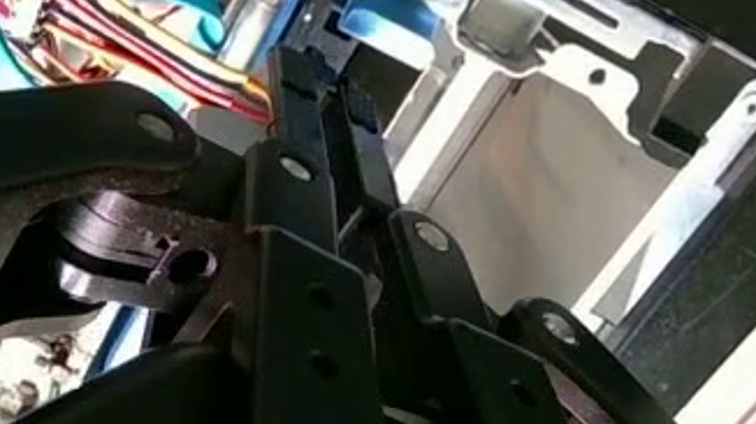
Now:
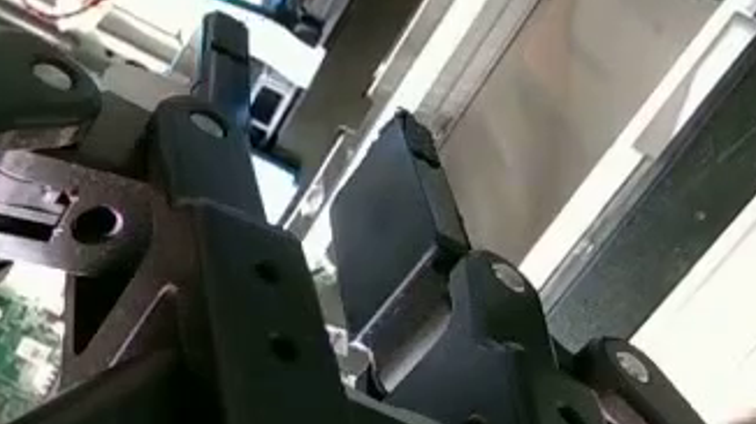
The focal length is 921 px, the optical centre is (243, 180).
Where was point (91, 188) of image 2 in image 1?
moved
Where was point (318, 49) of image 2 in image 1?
hidden
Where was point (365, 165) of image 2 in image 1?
hidden
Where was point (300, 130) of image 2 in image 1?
hidden
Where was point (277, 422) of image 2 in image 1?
on the gripper
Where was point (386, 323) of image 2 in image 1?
out of view
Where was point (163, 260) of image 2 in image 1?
on the gripper
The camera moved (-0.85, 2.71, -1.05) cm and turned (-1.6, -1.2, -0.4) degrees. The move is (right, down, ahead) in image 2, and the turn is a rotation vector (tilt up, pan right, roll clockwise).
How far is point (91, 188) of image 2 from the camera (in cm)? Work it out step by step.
In image 1: it moved, so can't triangulate
Depth by eye ≈ 10.7 cm
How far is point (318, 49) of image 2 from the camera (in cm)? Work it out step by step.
In image 1: hidden, so can't triangulate
Depth by eye ≈ 17.7 cm
